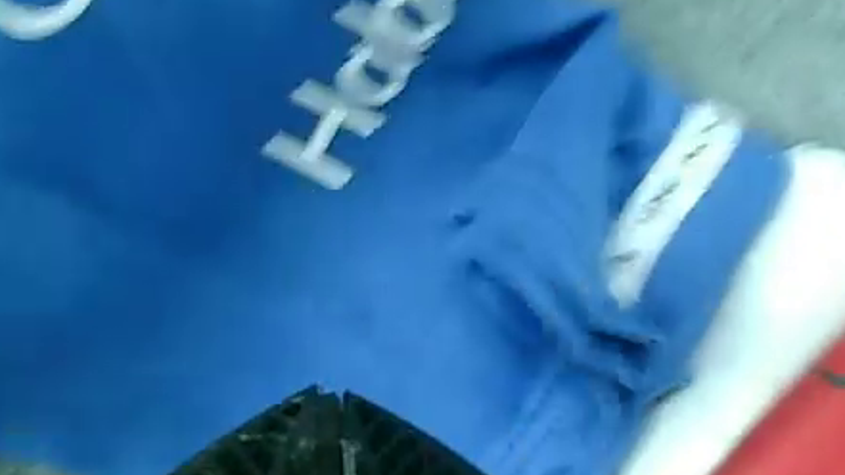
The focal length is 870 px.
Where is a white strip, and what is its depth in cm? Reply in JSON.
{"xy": [704, 140], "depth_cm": 19.3}
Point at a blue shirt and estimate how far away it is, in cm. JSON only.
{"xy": [244, 135], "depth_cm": 19.9}
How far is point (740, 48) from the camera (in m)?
0.198
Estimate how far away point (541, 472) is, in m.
0.214
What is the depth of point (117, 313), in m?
0.209
